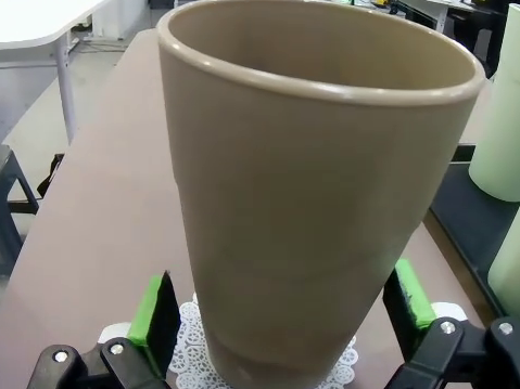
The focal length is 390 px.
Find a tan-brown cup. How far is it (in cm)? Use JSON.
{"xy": [317, 116], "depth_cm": 7.1}
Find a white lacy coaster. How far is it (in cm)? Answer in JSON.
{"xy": [197, 377], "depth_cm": 16.1}
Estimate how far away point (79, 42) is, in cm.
325.8
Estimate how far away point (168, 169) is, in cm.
30.3
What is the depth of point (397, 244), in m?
0.101
